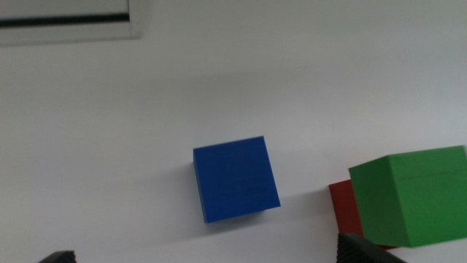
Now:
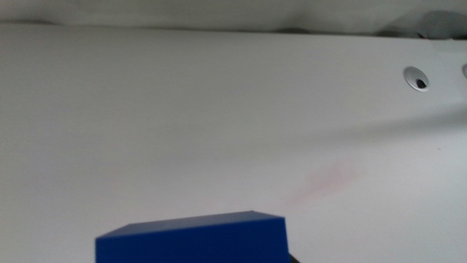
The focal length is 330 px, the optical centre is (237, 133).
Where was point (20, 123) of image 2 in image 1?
[163, 30]
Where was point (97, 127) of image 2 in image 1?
[251, 37]
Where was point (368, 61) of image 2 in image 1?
out of view
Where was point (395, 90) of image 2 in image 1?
out of view
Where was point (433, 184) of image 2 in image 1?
out of view
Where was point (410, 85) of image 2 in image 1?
out of view
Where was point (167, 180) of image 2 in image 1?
[338, 107]
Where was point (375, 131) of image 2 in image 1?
out of view
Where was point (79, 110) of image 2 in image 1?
[229, 15]
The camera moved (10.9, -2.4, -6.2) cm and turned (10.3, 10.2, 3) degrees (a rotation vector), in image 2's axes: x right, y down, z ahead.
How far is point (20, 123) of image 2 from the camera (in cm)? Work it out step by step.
Same point in image 1: (163, 30)
Lens distortion: small
Without the rotation = (163, 30) rotated by (-10.3, -10.2, -3) degrees = (98, 94)
Shift in x = 98 - 20 = 78 px
Pixels from centre = 98 - 237 = -139 px
Depth = (focal length * move right - pixels from centre * move ahead) / shift = (330 * 10.9 - (-139) * (-6.2)) / 78 = (3597 - 861.8) / 78 = 2735.2 / 78 = 35.1 cm
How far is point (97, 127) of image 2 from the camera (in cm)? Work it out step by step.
Same point in image 1: (251, 37)
Lens distortion: small
Without the rotation = (251, 37) rotated by (-10.3, -10.2, -3) degrees = (189, 99)
Shift in x = 189 - 97 = 92 px
Pixels from centre = 189 - 237 = -48 px
Depth = (focal length * move right - pixels from centre * move ahead) / shift = (330 * 10.9 - (-48) * (-6.2)) / 92 = (3597 - 297.6) / 92 = 3299.4 / 92 = 35.9 cm
